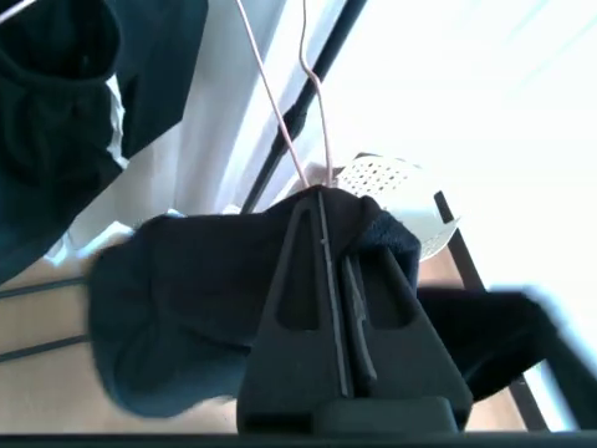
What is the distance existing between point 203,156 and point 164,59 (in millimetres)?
467

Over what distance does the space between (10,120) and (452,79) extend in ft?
3.153

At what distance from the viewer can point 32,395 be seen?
102.3 centimetres

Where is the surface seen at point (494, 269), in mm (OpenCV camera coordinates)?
(735, 169, 1519)

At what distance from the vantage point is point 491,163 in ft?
4.828

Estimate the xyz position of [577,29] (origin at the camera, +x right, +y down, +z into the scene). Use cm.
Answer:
(66.0, -46.0, 95.3)

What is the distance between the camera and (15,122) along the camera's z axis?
35.4cm

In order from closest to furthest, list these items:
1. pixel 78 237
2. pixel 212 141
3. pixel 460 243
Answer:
pixel 212 141
pixel 78 237
pixel 460 243

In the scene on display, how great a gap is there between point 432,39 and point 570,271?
890 mm

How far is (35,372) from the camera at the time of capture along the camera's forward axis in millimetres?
1046

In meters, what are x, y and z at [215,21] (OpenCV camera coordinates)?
(-0.144, -0.354, 0.709)

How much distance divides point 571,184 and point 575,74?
0.324m

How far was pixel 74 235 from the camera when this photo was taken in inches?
43.24

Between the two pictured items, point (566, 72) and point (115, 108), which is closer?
point (115, 108)

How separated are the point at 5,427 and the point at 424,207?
1343mm

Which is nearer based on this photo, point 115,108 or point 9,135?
point 9,135

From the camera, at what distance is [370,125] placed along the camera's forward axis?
3.741 ft

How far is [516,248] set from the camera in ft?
4.686

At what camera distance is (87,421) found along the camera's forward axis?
1036mm

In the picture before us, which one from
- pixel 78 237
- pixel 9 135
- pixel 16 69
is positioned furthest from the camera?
pixel 78 237

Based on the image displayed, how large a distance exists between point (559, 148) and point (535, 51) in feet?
1.287

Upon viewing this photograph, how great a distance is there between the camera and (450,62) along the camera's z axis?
95.7 cm
